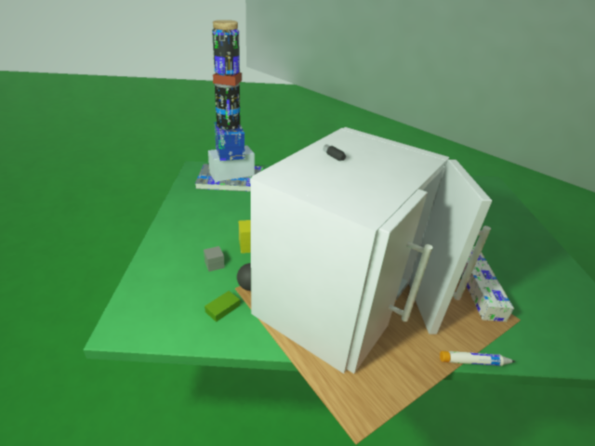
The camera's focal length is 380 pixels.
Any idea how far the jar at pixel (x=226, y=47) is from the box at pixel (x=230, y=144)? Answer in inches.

9.6

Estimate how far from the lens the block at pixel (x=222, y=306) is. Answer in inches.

28.6

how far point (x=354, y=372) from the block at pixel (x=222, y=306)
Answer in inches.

10.5

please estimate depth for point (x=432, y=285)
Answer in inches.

28.2

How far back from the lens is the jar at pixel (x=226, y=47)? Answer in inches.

36.5

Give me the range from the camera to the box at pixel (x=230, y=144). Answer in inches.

41.3

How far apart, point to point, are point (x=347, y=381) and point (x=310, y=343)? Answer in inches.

3.3

